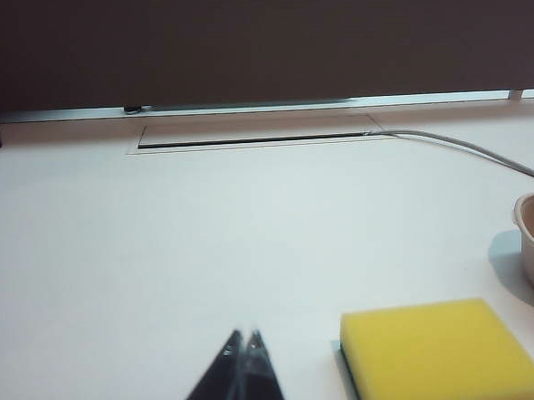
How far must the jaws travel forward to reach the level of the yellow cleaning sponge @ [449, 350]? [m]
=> 0.10 meters
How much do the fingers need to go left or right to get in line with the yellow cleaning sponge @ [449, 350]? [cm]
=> Right by 10 centimeters
